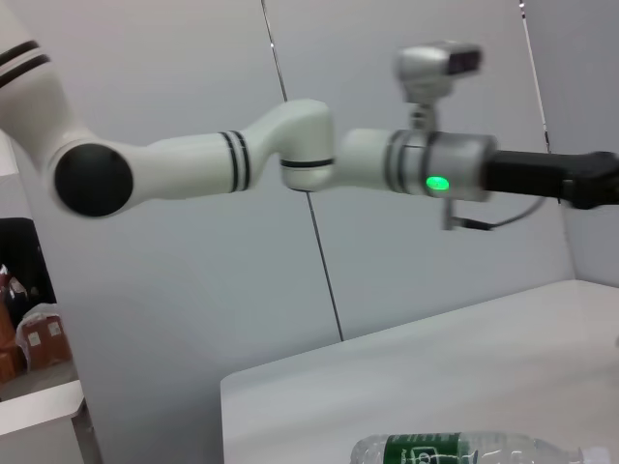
- distance from camera to the surface at 267,245?
- I'd estimate 0.908 m.
- distance from camera to the surface at 156,99?
- I'd estimate 0.869 m.
- distance from camera to the surface at 42,404?
- I'd estimate 1.271 m.
- distance from camera to the surface at 86,286?
- I'd estimate 0.876 m.
- distance from camera to the surface at 427,273?
- I'd estimate 0.954 m.
- distance from camera to the surface at 433,363?
- I'd estimate 0.739 m.
- How far is it from the surface at 427,273 over to the surface at 460,296?
- Estimated: 0.068 m.
